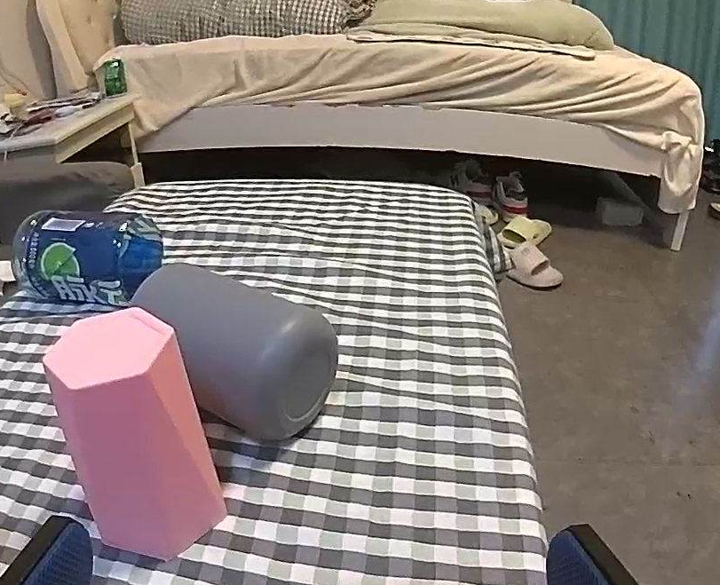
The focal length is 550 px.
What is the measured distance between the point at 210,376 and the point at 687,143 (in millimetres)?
1741

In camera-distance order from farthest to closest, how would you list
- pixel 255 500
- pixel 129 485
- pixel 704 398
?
pixel 704 398 > pixel 255 500 > pixel 129 485

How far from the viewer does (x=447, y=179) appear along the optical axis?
1.965 m

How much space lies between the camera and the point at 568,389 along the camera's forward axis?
42.42 inches

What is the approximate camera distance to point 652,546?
743mm

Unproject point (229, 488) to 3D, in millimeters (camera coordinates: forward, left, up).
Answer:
(247, 63, -94)

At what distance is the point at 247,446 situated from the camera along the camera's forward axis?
27.1 centimetres

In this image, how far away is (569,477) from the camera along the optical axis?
878 millimetres

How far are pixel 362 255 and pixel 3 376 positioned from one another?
29.6 centimetres

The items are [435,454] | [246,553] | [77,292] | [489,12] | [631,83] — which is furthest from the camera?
[489,12]

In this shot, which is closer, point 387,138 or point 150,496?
point 150,496

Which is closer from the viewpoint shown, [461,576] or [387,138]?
[461,576]

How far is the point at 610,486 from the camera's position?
0.854 meters

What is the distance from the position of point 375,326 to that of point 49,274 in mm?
245

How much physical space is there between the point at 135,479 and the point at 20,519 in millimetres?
94

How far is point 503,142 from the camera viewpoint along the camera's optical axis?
1595mm

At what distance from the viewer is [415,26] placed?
1822mm

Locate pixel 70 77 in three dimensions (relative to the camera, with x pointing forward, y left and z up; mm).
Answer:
(1545, 937, 750)

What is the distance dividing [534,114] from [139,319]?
157.0cm

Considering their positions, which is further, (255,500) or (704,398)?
(704,398)

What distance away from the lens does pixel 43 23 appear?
139.1cm

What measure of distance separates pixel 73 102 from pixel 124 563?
150.0cm

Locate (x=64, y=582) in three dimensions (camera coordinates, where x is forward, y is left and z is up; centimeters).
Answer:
(7.9, 5.4, -5.2)
